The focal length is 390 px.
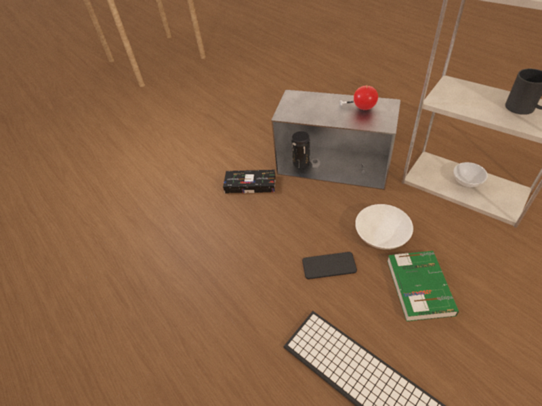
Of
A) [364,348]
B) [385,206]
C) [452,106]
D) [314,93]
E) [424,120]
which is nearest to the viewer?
[364,348]

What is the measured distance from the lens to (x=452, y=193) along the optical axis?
1331 mm

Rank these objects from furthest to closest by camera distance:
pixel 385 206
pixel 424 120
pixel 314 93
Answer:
1. pixel 424 120
2. pixel 314 93
3. pixel 385 206

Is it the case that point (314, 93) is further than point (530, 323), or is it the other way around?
point (314, 93)

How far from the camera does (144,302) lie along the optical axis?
1172 millimetres

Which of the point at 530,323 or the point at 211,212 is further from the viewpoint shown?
the point at 211,212

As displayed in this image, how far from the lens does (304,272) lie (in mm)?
1184

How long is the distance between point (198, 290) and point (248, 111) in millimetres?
913

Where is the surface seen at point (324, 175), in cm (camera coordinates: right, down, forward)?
(20.1, -10.2, 145.6)

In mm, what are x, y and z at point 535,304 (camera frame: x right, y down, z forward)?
(720, 276, 1063)

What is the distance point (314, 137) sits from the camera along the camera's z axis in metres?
1.535

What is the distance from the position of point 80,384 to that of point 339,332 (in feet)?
2.282

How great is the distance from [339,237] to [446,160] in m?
0.528

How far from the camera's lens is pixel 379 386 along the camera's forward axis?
943 millimetres

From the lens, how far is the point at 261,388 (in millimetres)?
980

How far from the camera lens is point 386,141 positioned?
1.454m

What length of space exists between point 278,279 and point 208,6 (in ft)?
7.140

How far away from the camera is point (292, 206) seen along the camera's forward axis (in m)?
1.376

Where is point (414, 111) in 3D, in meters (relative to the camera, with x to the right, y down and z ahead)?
(0.614, -0.390, 1.672)

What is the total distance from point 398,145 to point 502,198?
416 millimetres

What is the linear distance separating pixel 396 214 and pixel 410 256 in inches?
6.50

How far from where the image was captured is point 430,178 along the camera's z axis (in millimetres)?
1383

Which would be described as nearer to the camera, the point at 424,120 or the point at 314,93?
the point at 314,93
